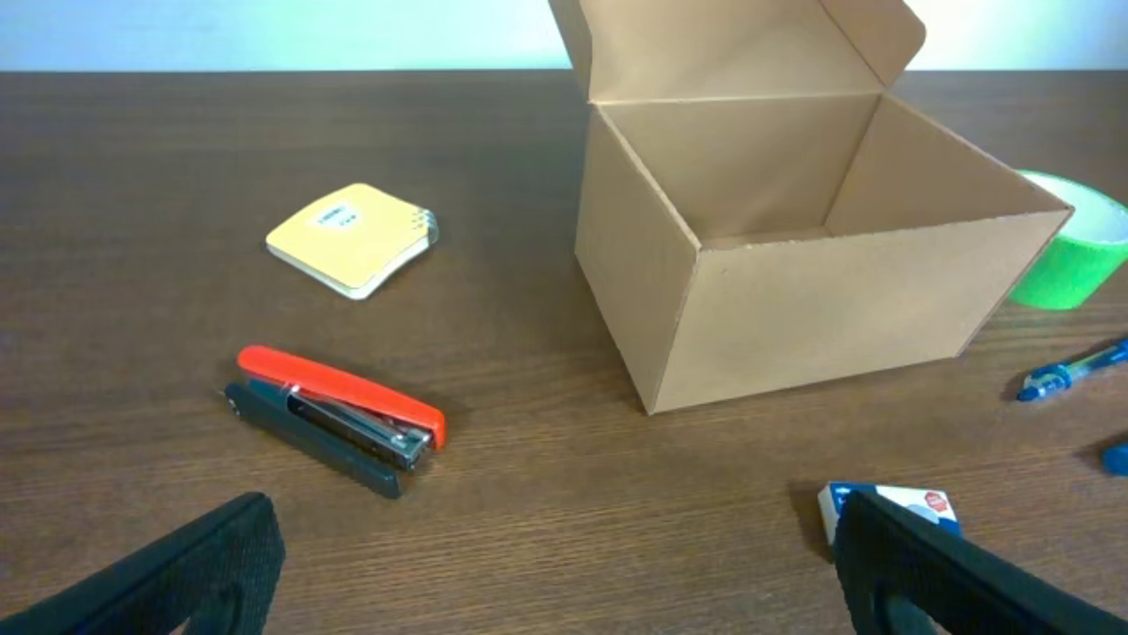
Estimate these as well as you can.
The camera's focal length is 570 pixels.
Which half of the frame is the better place to drop a tool that must not touch the red stapler, right or left? right
If the tape roll is the target, which direction of camera turn would correct the aim, left or right? right
If the picture were rotated 90 degrees to the right, would the red stapler sit above or below the tape roll? above
